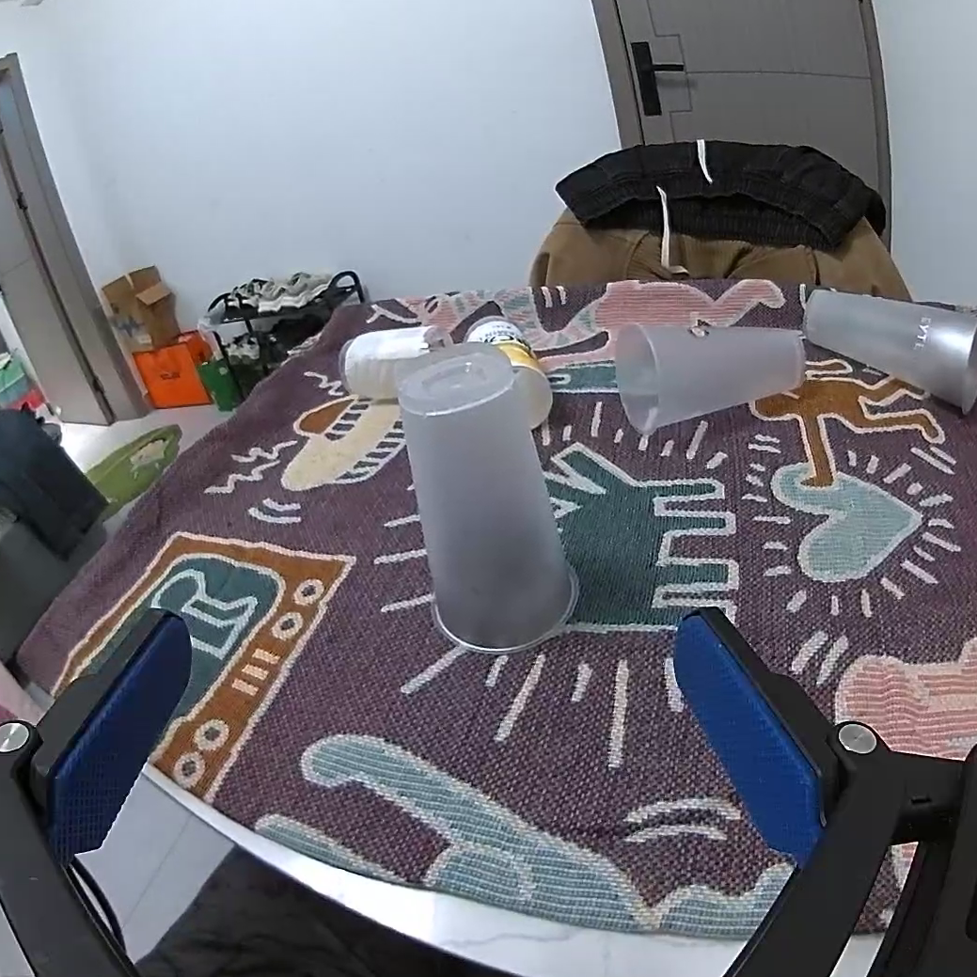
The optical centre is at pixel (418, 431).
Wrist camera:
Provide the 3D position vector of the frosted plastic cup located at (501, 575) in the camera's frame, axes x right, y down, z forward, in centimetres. (3.6, 6.3, 28.0)
